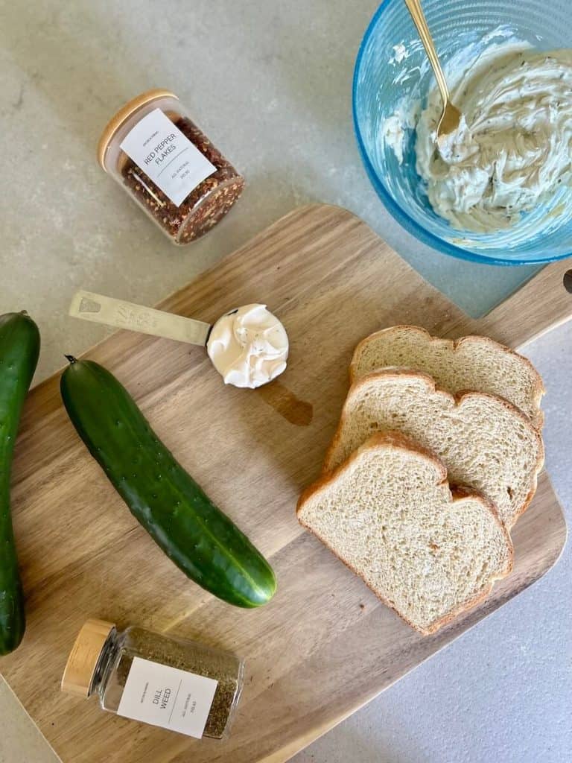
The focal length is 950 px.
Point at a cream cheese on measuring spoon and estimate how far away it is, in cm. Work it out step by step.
Location: (249, 346)
Edge pixels: (246, 386), (250, 305)
Apparent size = sqrt((250 - 246)^2 + (386 - 305)^2) = 81 px
True size: about 5.1 cm
Distance from the camera = focal length * true size / apparent size = 950 * 5.1 / 81 = 59.8 cm
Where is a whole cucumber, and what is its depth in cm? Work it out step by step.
Location: (161, 488)
Edge pixels: (65, 369), (258, 605)
Apparent size = sqrt((258 - 65)^2 + (605 - 369)^2) = 305 px
True size: about 18.6 cm
Distance from the camera = focal length * true size / apparent size = 950 * 18.6 / 305 = 57.9 cm
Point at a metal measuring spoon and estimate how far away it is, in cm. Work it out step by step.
Location: (222, 340)
Edge pixels: (72, 301), (287, 355)
Apparent size = sqrt((287 - 72)^2 + (355 - 301)^2) = 222 px
True size: about 13.9 cm
Distance from the camera = focal length * true size / apparent size = 950 * 13.9 / 222 = 59.5 cm
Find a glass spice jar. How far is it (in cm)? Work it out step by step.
Location: (155, 677)
Edge pixels: (69, 653), (237, 702)
Apparent size = sqrt((237 - 69)^2 + (702 - 653)^2) = 175 px
True size: about 10.6 cm
Distance from the camera = focal length * true size / apparent size = 950 * 10.6 / 175 = 57.5 cm
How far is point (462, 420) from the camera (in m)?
0.586
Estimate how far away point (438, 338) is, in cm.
60.3
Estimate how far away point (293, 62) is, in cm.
66.0
